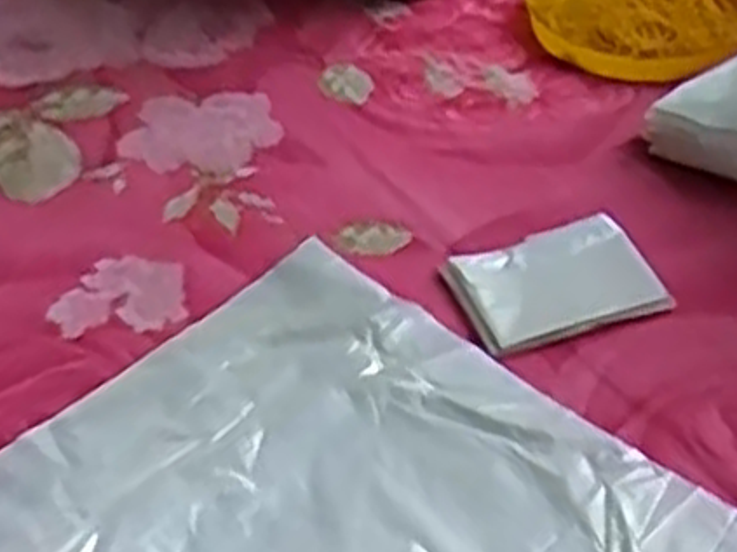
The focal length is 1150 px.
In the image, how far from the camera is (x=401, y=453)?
445 millimetres

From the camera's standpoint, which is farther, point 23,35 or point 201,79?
point 23,35

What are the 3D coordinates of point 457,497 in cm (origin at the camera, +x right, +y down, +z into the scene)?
(3.3, 8.2, 42.7)

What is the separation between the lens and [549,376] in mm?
470

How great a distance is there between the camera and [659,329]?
19.01 inches

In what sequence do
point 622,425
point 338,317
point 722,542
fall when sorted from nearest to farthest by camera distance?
point 722,542
point 622,425
point 338,317

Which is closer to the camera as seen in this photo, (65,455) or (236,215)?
(65,455)

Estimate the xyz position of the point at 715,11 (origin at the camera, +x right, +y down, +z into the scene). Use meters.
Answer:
(0.200, -0.153, 0.663)

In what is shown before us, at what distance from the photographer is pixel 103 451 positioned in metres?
0.455

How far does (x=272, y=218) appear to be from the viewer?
1.843ft

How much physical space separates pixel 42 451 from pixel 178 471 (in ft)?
0.187

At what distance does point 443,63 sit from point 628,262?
19.6cm

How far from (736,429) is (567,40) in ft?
0.909

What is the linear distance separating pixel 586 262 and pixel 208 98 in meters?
0.238

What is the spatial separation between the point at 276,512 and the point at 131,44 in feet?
1.150

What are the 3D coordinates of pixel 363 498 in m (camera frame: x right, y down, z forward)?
(-0.002, 0.083, 0.429)

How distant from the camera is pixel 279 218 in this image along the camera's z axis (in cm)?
56.2

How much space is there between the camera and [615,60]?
627 mm

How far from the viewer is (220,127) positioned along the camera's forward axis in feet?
2.014

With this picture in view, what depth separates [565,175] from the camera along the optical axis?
1.866 feet

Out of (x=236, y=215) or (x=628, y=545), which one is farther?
(x=236, y=215)

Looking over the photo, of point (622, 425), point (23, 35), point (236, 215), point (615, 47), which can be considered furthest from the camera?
point (23, 35)

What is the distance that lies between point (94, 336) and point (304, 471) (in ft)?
0.434
